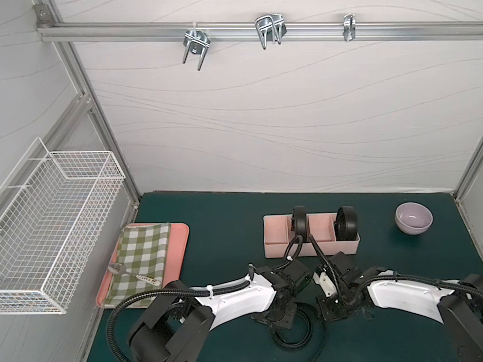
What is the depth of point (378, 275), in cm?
69.3
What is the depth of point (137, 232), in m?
1.113
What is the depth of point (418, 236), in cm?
112.6
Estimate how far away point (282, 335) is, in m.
0.867
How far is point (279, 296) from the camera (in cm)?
67.1
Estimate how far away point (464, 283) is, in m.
0.543
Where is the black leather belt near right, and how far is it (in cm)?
(298, 223), 98.5 cm
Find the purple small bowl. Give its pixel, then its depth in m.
(411, 218), 1.138 m
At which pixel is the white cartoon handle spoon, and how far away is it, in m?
(116, 268), 1.001 m
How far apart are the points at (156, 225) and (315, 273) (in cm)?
56.3
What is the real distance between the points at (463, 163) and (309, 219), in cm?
57.2
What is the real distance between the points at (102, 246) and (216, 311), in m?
0.725
